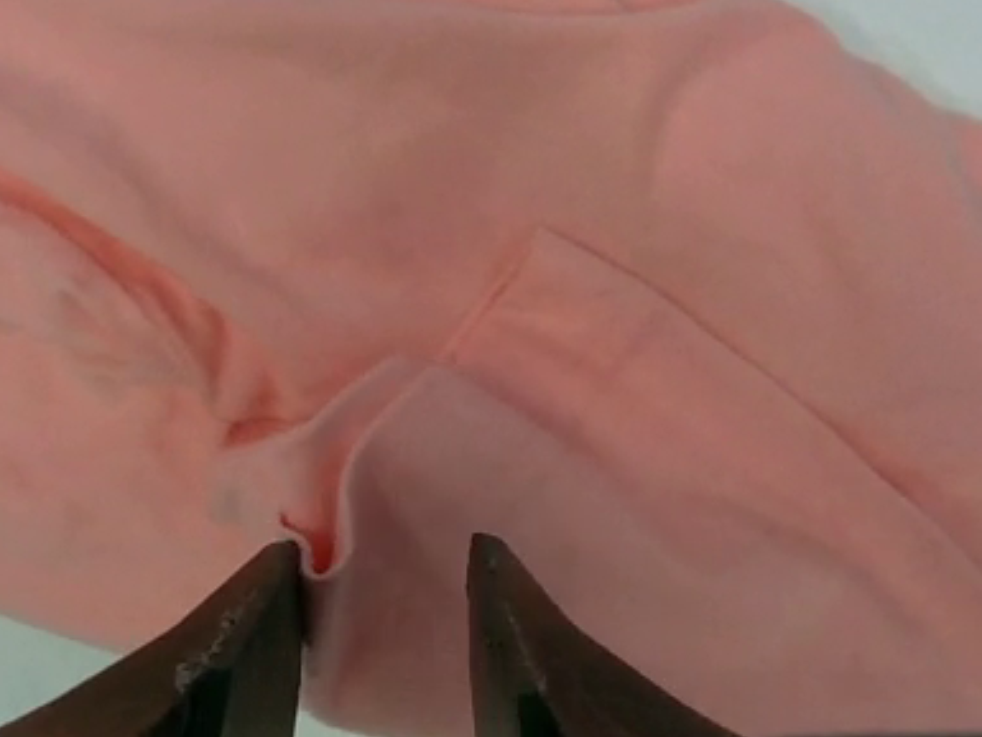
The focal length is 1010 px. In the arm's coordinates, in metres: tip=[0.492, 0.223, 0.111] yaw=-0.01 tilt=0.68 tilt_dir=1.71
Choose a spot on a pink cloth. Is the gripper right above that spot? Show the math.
Pink cloth: at (118, 197)
Going straight down, the gripper lands at: (424, 475)
Error right in the image ≈ -0.061 m
Error up in the image ≈ 0.054 m
Image right, in the arm's axes = (cos(yaw), sin(yaw)) = (cos(-0.01), sin(-0.01)) = (1.000, -0.010)
Image up, in the arm's axes = (-sin(yaw), cos(yaw)) = (0.010, 1.000)
Move = error right · image right + error up · image up = -0.061 · (1.000, -0.010) + 0.054 · (0.010, 1.000) = (-0.060, 0.055) m
New position = tip + move = (0.492, 0.223) + (-0.060, 0.055) = (0.432, 0.278) m
Length of the move = √((-0.060)² + 0.055²) = 0.081 m
Lined up (within 0.02 m)? 0.081 ≥ 0.02, so no
